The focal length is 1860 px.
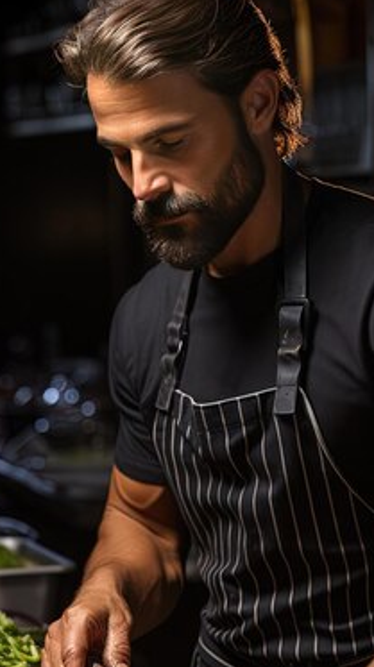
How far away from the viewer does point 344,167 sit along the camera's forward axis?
6.95 m

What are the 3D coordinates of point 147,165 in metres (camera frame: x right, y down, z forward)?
(-0.06, -0.27, 3.06)

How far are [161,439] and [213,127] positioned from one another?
63 cm

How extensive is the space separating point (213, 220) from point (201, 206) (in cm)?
4

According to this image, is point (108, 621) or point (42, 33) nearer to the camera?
point (108, 621)

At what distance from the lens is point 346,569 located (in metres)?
3.19

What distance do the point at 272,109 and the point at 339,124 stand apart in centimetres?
385

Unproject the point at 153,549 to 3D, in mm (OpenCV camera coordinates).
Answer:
(-64, 408, 3500)

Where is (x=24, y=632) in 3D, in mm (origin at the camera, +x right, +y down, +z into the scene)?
(-305, 558, 3459)

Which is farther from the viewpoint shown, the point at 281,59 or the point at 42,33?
the point at 42,33

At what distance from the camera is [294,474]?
317cm

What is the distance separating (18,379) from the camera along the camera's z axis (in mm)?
9336

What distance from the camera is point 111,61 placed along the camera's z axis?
305cm

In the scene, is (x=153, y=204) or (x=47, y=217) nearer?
(x=153, y=204)

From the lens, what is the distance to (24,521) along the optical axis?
6.56m

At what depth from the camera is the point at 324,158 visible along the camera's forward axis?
7025 mm

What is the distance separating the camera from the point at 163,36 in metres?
3.09

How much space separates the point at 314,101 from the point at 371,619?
4.23 metres

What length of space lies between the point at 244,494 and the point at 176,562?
1.13 ft

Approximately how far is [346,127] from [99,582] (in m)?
3.97

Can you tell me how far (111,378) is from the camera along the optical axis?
3.63 meters
